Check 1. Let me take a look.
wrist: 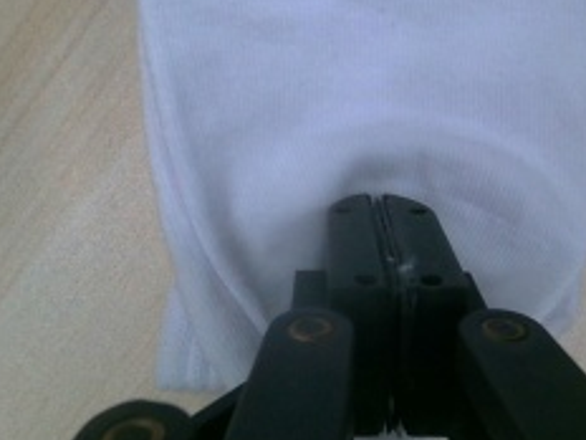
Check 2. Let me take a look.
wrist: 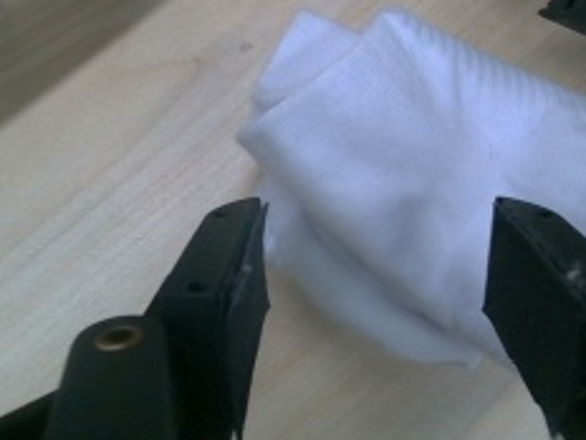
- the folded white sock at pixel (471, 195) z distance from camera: 3.8 inches
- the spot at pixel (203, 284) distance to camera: 2.8 inches
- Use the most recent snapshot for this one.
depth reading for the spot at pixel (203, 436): 2.8 inches
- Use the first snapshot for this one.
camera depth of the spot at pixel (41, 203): 4.7 inches
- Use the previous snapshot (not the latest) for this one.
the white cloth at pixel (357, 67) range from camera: 4.3 inches
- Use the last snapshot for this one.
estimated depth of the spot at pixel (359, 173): 3.8 inches
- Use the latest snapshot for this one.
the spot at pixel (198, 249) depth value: 3.2 inches
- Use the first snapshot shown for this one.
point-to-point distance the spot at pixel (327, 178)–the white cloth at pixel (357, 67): 0.9 inches
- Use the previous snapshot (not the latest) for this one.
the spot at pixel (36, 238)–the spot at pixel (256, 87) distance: 2.2 inches
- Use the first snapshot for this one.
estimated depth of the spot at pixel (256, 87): 4.2 inches
